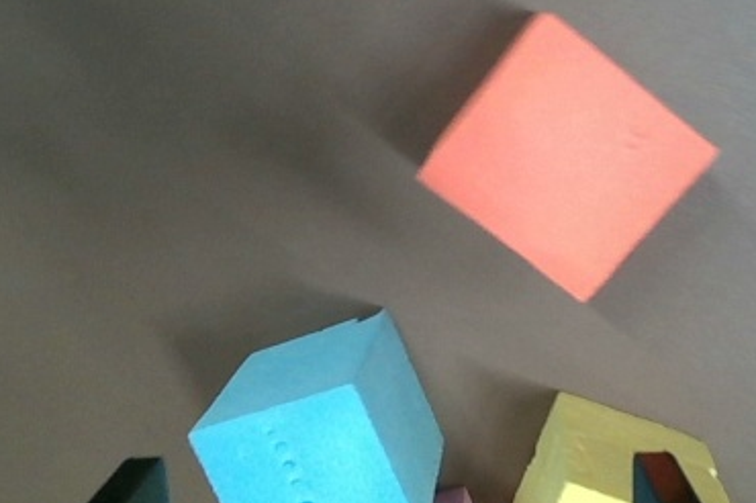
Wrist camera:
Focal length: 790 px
Prompt: Which word wrongly describes where the blue block seen at x=319, y=444 is relative to the orange block seen at x=560, y=154, left or right?
Response: right

Prompt: After img = np.fliplr(img), which side of the blue block seen at x=319, y=444 is the orange block seen at x=560, y=154 on, right or left?
Response: left

